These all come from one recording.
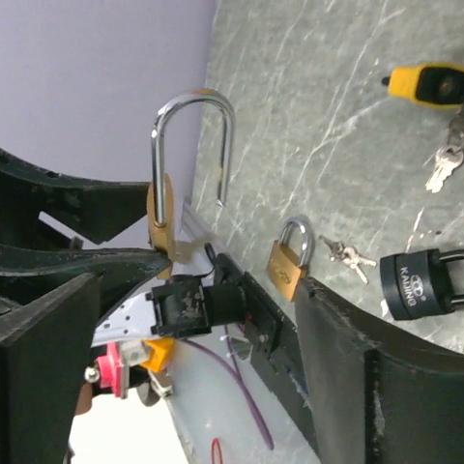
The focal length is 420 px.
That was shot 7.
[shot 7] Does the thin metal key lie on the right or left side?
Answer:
right
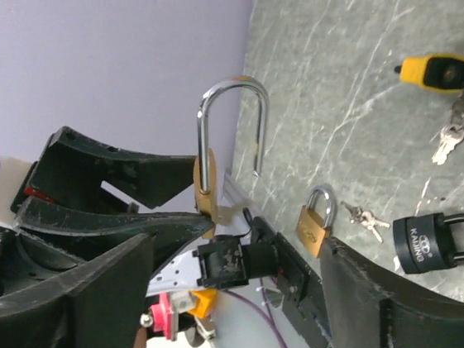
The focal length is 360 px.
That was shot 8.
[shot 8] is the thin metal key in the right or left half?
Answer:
right
